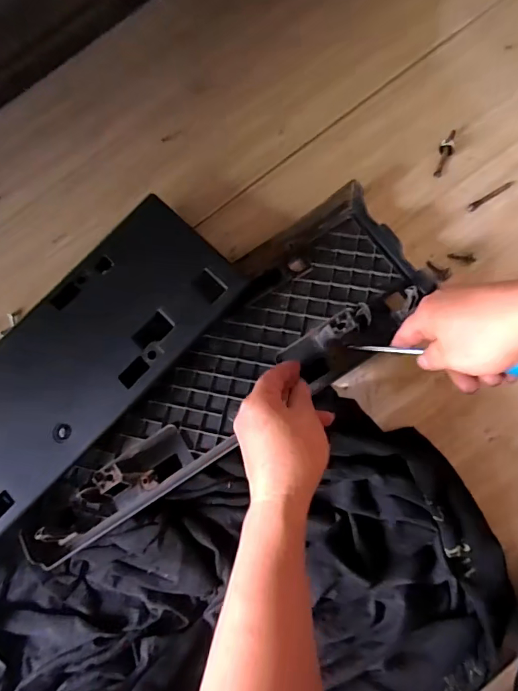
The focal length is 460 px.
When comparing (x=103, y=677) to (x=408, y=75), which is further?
(x=408, y=75)

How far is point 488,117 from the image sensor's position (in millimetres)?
517

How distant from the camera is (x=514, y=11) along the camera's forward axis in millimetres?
537

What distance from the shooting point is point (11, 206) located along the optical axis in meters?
0.541

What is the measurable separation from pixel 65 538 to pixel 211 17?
601 millimetres

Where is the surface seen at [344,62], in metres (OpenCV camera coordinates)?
(0.103, -0.342, 0.555)

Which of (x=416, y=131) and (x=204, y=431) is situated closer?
(x=204, y=431)

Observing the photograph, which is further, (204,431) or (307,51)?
(307,51)

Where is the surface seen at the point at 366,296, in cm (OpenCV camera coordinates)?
(11.1, -5.1, 47.3)

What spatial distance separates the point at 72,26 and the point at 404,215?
1.232 feet

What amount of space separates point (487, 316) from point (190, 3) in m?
0.507

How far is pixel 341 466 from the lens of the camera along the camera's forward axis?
0.446 meters

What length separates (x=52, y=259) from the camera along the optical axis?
0.535 metres

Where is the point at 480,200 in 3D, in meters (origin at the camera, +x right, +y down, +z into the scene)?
(0.243, -0.159, 0.505)

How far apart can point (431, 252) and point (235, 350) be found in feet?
0.789

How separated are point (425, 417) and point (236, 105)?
0.418 meters

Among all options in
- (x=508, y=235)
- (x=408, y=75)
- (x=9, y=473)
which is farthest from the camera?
(x=408, y=75)

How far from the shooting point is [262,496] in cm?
33.6

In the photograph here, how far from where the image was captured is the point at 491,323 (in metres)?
0.302

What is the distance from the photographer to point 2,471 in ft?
1.414

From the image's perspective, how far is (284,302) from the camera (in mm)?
487

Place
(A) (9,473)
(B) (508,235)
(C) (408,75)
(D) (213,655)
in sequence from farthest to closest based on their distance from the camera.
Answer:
(C) (408,75), (B) (508,235), (A) (9,473), (D) (213,655)

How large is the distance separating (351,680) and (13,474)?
0.378 metres
